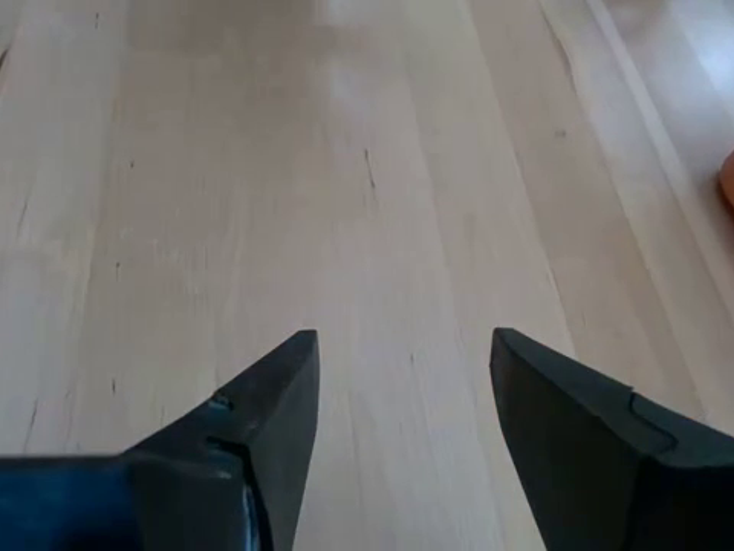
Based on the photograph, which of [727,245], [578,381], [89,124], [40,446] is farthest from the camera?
[727,245]

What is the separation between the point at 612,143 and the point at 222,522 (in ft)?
0.892

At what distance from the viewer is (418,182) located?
0.764 feet

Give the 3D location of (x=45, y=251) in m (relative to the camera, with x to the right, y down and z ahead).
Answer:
(-0.125, -0.009, 0.189)

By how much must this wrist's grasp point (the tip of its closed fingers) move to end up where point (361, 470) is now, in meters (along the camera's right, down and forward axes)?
(-0.010, 0.052, 0.069)

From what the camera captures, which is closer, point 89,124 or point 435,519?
point 435,519

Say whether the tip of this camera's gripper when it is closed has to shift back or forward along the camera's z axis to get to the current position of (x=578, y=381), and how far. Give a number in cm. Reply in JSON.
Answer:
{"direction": "back", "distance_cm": 3.1}

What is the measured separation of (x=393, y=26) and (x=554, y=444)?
0.256m

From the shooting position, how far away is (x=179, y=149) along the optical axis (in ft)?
0.713

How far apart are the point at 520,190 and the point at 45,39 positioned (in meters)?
0.236

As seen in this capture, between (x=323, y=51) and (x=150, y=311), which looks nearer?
(x=150, y=311)

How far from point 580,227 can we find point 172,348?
0.188 meters

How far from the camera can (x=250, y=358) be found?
187 millimetres

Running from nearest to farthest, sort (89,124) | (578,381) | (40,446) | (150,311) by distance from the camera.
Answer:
1. (578,381)
2. (40,446)
3. (150,311)
4. (89,124)

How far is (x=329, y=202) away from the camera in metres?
0.221

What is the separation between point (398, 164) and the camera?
23.5 cm

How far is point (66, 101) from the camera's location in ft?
0.709

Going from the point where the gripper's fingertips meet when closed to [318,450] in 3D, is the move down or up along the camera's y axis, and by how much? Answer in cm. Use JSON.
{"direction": "down", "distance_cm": 4.5}

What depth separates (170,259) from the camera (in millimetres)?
197

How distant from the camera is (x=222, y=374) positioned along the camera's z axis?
0.183 metres

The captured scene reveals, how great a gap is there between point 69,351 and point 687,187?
0.292m

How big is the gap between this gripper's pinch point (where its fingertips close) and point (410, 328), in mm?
95

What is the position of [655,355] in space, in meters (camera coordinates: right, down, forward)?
(0.124, 0.035, 0.217)

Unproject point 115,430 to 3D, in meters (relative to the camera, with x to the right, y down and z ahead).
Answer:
(-0.087, 0.054, 0.169)

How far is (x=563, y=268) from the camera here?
22.6cm

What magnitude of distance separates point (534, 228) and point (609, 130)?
0.082 meters
